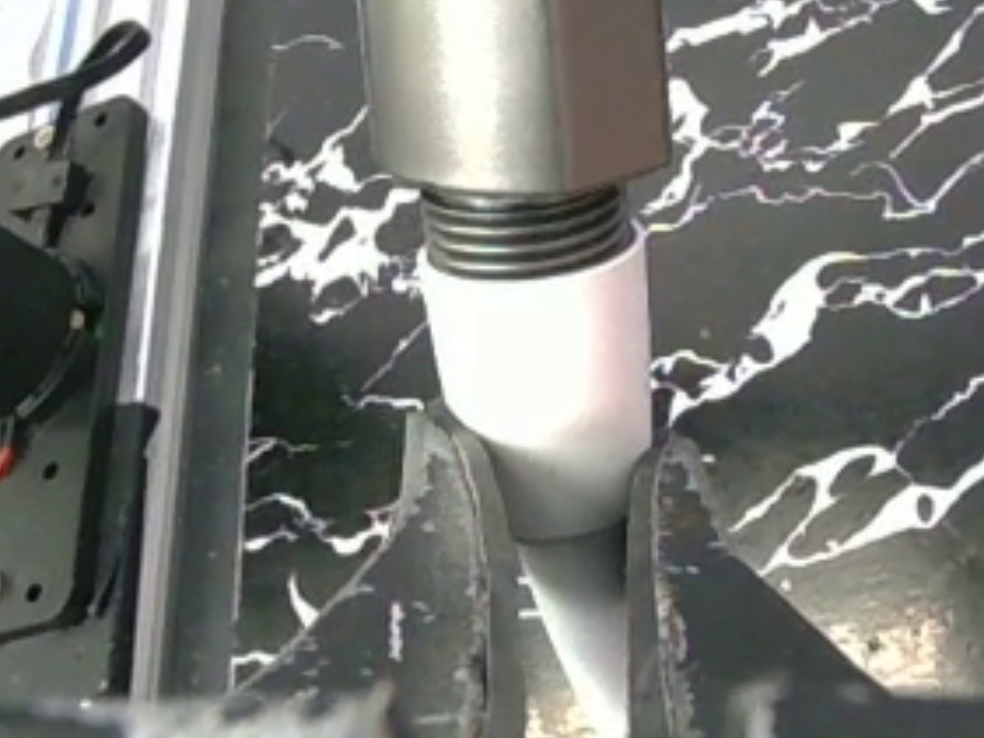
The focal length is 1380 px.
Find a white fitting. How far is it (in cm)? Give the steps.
Position in the image: (544, 358)
Edges: (450, 407), (648, 381)
Span in pixels = √((648 - 450)² + (407 - 381)²) = 200 px
Actual span ≈ 2.0 cm
Depth = focal length × actual span / span in pixels = 1380 × 2.0 / 200 = 13.8 cm
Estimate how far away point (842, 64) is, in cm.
38.8
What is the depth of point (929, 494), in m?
0.322
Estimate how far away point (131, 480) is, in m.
0.429
